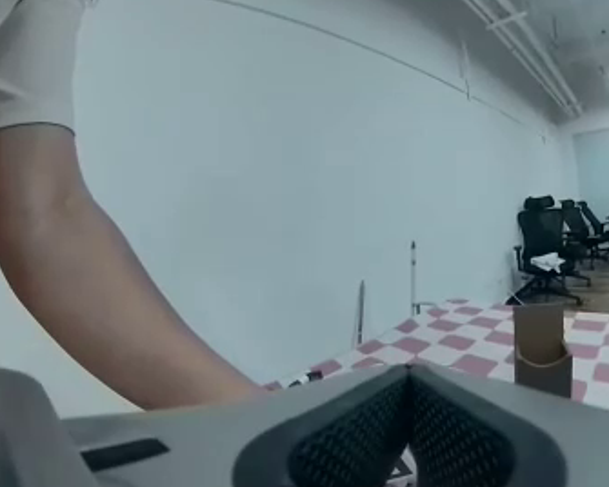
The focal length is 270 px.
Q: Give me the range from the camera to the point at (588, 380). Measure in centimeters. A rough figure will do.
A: about 27 cm
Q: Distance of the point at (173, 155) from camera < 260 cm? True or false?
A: true
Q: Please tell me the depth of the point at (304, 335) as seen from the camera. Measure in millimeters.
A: about 1282 mm
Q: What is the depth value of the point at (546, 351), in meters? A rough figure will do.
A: about 0.30 m
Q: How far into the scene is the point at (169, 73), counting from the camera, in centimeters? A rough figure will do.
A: about 100 cm
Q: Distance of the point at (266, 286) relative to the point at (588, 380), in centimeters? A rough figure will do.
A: about 112 cm
